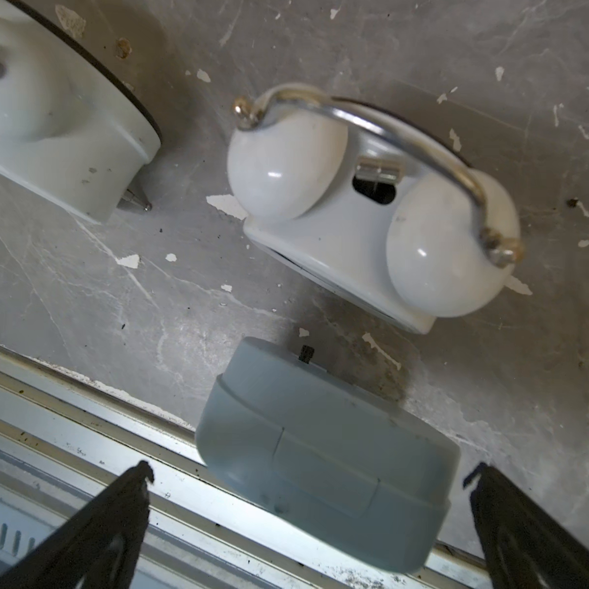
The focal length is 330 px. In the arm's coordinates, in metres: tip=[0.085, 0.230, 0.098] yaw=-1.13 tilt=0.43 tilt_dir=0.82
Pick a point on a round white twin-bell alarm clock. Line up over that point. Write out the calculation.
Round white twin-bell alarm clock: at (368, 209)
Where the gripper would land: (307, 485)
Offset right in the image ≈ 0.017 m
Offset up in the image ≈ 0.073 m
Image right, in the arm's axes = (cos(yaw), sin(yaw)) = (cos(-1.13), sin(-1.13)) = (0.427, -0.904)
Image up, in the arm's axes = (-sin(yaw), cos(yaw)) = (0.904, 0.427)
Move = offset right × image right + offset up × image up = 0.017 × (0.427, -0.904) + 0.073 × (0.904, 0.427) = (0.073, 0.016) m
New position = tip + move = (0.085, 0.230) + (0.073, 0.016) = (0.158, 0.246) m
Distance to move = √(0.073² + 0.016²) = 0.075 m
Lined up before moving (within 0.02 m)? 0.075 ≥ 0.02, so no
